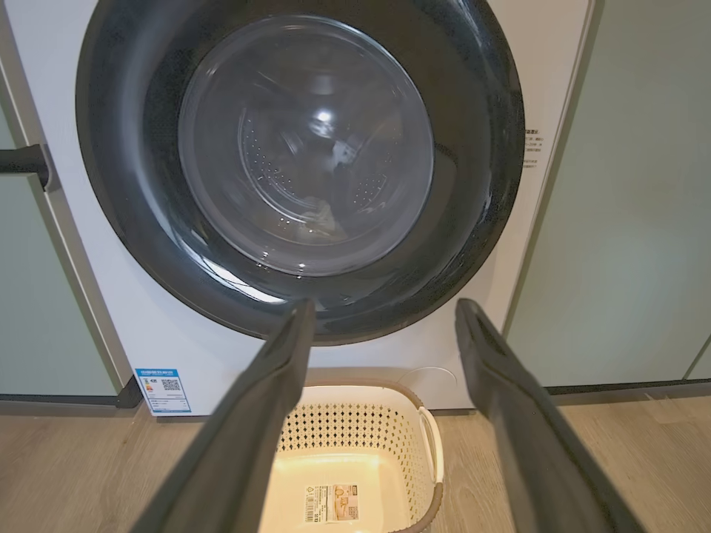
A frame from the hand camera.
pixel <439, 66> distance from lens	34.2 cm
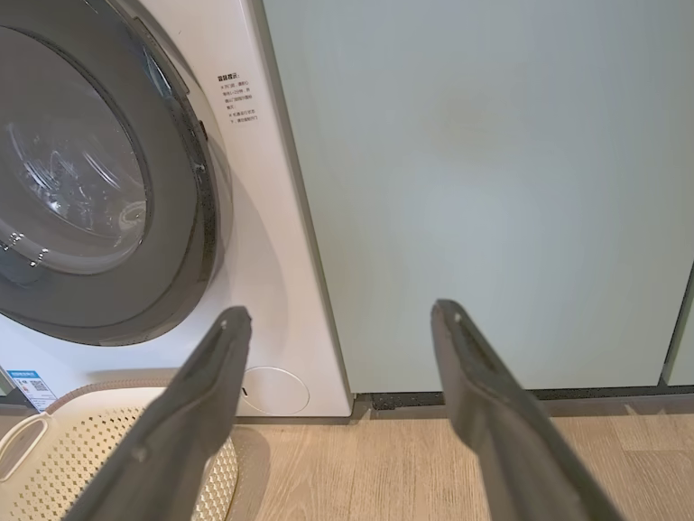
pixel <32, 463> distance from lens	58.4 cm
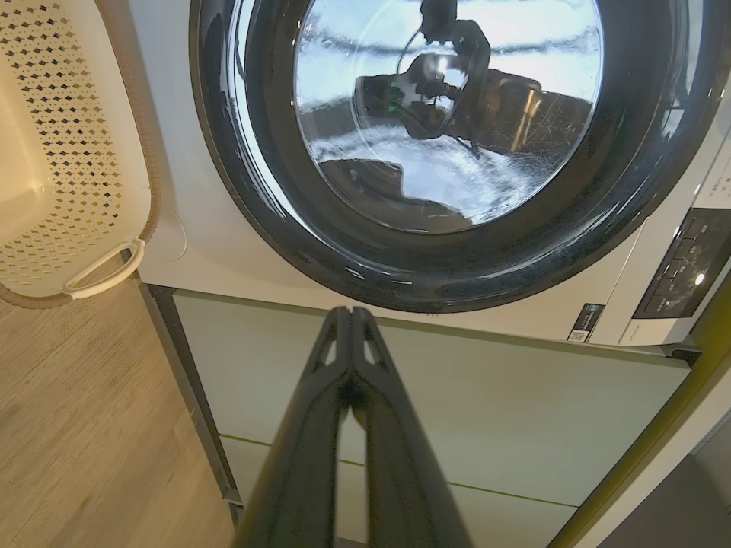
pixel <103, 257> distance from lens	39.6 cm
